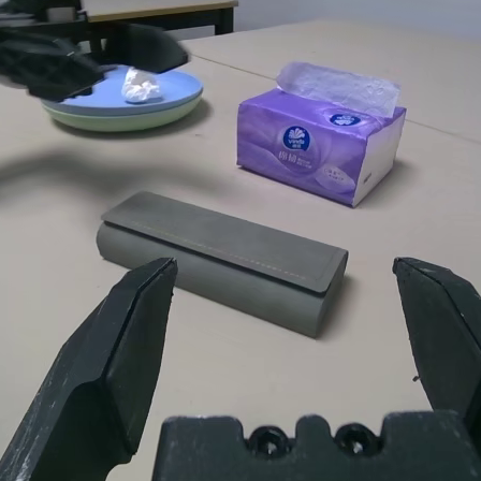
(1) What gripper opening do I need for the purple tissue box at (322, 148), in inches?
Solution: For the purple tissue box at (322, 148), the width is 3.0 in.
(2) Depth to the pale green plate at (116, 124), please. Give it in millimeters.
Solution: The range from the camera to the pale green plate at (116, 124) is 441 mm.
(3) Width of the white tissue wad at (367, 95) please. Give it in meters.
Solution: In reality, the white tissue wad at (367, 95) is 0.027 m wide.
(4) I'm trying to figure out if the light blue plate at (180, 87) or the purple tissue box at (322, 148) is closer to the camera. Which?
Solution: Of the light blue plate at (180, 87) and the purple tissue box at (322, 148), the lower depth value goes to the purple tissue box.
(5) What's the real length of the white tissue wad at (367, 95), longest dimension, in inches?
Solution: Measured end to end, the white tissue wad at (367, 95) is approximately 4.2 in.
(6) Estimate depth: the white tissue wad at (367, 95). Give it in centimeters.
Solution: From where the picture was taken, the white tissue wad at (367, 95) is about 34.6 cm away.
